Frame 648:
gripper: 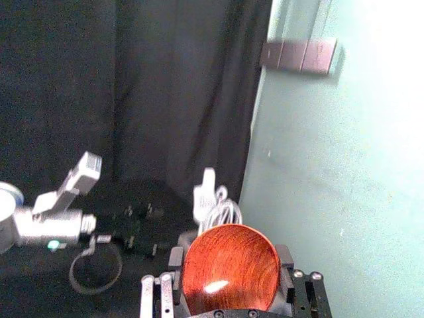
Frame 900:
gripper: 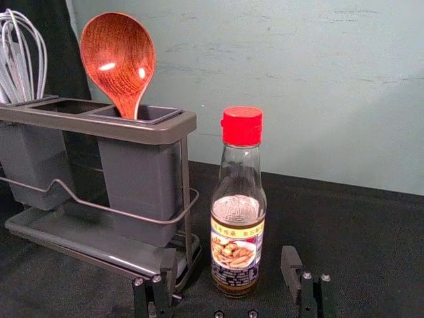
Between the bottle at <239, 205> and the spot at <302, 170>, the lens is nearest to the bottle at <239, 205>.
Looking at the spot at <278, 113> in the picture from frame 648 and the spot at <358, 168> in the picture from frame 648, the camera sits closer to the spot at <358, 168> in the picture from frame 648.
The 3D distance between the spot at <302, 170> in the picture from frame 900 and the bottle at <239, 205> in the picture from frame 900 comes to 0.63 m.
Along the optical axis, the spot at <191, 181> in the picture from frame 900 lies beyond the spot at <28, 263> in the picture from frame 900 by 0.17 m.
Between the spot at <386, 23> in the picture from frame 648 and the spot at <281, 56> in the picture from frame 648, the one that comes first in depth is the spot at <386, 23> in the picture from frame 648.
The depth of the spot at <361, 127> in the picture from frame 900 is 0.67 m.
